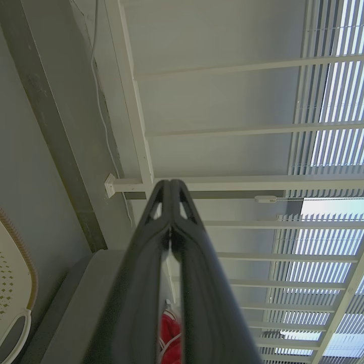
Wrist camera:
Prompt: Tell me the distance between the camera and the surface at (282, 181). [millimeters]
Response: 874

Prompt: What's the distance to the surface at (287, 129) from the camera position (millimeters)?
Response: 764

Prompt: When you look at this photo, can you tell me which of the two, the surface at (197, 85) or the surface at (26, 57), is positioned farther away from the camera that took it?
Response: surface at (197, 85)

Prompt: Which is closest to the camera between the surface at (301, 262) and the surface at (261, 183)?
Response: surface at (261, 183)

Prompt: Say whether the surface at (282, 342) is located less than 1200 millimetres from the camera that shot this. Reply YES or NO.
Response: NO.

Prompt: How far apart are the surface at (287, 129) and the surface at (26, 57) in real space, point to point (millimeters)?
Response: 742

